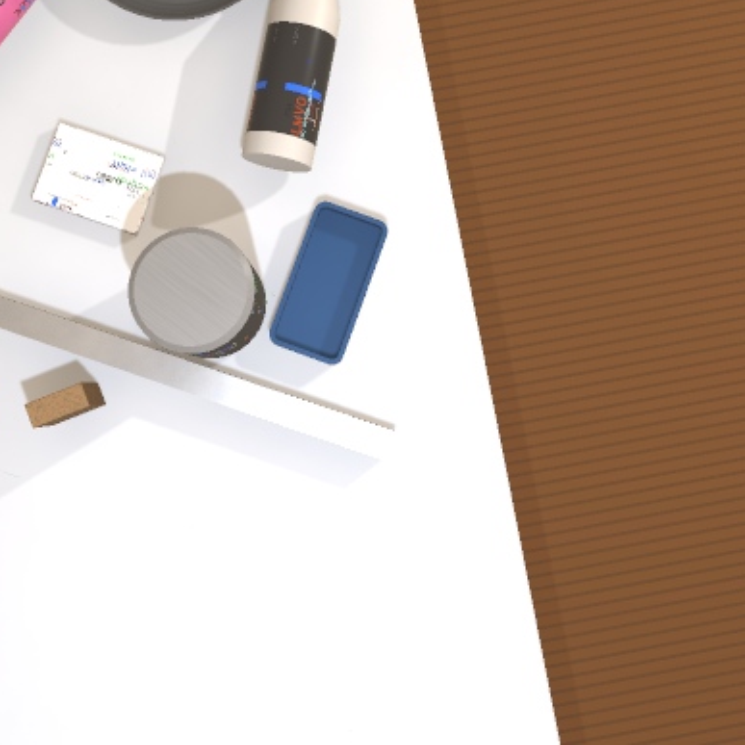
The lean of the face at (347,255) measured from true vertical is 90°.
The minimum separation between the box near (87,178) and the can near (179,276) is 0.032 m.
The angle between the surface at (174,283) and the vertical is 90°.
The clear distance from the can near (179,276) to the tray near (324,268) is 0.007 m.
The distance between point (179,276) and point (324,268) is 0.136 m.
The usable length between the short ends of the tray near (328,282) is 0.095 m.
